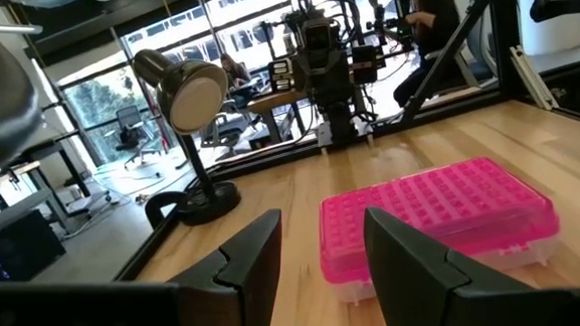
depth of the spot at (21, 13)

I'd estimate 4469 millimeters.

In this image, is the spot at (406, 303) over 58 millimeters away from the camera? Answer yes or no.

Yes.

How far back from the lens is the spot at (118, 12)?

The spot at (118, 12) sits about 4451 millimeters away.

